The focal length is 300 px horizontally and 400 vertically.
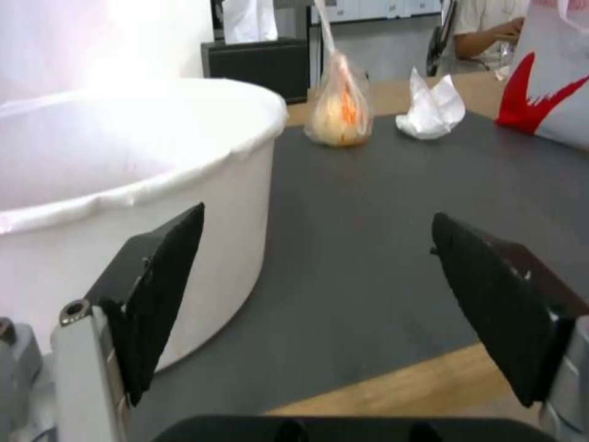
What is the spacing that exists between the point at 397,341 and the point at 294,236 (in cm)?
11.4

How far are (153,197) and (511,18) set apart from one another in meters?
2.08

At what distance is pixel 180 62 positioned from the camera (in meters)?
0.68

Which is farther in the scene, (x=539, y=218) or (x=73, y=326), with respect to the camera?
(x=539, y=218)

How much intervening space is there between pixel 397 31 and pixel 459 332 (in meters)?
3.36

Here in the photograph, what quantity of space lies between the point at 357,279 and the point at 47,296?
0.589ft

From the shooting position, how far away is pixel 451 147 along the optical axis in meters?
0.41

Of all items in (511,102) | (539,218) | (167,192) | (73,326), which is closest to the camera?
(73,326)

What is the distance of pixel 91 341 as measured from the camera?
0.07 m

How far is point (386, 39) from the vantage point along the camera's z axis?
302.9 centimetres

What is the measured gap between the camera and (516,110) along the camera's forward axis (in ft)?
1.44

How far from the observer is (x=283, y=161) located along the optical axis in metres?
0.39

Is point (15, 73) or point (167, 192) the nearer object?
point (167, 192)

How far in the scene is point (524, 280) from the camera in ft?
0.26

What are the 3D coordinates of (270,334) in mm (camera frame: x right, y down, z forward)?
(-15, 53, 188)

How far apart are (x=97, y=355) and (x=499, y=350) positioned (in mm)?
107

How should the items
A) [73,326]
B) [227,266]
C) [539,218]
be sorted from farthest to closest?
[539,218], [227,266], [73,326]

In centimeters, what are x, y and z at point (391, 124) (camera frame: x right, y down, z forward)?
(16.0, -12.2, 49.0)

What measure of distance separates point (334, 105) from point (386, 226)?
18.1 cm

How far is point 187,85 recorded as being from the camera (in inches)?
11.16

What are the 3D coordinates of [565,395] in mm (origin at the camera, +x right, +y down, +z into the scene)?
(64, 30, 70)

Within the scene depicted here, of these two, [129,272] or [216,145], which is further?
[216,145]

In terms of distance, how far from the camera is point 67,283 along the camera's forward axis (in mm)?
120
